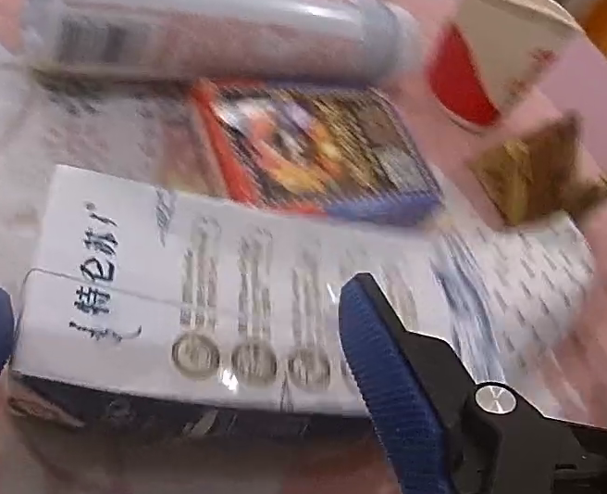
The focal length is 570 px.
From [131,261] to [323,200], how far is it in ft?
0.282

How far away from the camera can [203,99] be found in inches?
7.40

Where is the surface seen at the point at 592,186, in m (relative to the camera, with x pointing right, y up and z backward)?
(0.157, 0.025, -0.278)

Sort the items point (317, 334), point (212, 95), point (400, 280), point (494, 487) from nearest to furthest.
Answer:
point (494, 487) → point (317, 334) → point (400, 280) → point (212, 95)

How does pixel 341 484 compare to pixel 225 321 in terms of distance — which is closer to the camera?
pixel 225 321

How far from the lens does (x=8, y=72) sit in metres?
0.174

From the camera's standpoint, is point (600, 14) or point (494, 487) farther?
point (600, 14)

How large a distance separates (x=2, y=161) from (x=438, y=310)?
13.8 centimetres

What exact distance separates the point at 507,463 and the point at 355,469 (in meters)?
0.098

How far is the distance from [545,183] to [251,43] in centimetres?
16.4

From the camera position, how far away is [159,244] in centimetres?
12.0

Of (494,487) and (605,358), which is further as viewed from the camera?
(605,358)

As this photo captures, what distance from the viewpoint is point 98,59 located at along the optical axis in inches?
6.55

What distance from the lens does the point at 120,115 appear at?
0.189m

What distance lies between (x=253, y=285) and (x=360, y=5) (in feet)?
0.473

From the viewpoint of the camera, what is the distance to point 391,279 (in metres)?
0.155

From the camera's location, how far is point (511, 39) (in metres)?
0.251

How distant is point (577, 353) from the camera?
0.244 meters

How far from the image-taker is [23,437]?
124 mm

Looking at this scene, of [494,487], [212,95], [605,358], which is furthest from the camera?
[605,358]

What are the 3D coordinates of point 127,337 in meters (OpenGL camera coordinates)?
(-0.033, -0.018, -0.107)

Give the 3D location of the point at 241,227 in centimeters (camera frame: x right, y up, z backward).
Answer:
(-1.4, 0.5, -13.4)

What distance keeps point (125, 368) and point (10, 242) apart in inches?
2.73
